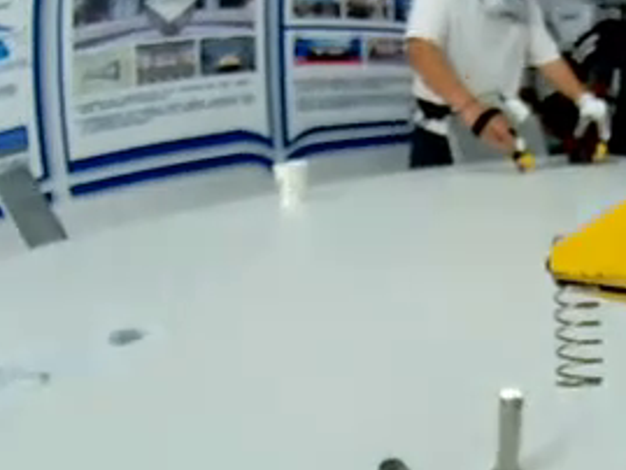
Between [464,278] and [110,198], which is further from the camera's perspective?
[110,198]

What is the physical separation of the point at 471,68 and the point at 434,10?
226mm

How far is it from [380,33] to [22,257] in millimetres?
2145

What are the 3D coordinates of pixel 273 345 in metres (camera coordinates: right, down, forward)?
(-0.037, 0.095, 0.428)

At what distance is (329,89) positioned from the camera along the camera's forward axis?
2418 mm

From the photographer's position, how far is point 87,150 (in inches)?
77.20

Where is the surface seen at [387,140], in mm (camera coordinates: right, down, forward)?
(393, -517, 2651)

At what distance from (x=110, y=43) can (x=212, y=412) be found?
1997 mm

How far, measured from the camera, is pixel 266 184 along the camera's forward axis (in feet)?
7.848

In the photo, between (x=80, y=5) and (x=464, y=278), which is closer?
(x=464, y=278)

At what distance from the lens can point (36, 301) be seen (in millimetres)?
616

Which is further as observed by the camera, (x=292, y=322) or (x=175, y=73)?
(x=175, y=73)

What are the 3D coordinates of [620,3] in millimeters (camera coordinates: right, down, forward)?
(2154, -1829, 2889)

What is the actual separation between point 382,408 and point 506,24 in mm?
1434

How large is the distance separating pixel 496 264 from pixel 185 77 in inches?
73.78

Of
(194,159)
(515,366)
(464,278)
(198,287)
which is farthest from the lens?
(194,159)

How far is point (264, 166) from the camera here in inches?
93.22

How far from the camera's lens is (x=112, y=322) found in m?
0.514

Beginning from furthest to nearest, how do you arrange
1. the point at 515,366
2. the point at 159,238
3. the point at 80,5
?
the point at 80,5 > the point at 159,238 > the point at 515,366

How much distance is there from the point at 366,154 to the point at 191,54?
1071mm

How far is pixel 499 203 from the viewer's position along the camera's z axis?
87.6 centimetres

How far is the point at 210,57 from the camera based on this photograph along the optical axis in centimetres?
211.3

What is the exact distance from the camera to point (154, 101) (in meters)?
2.052
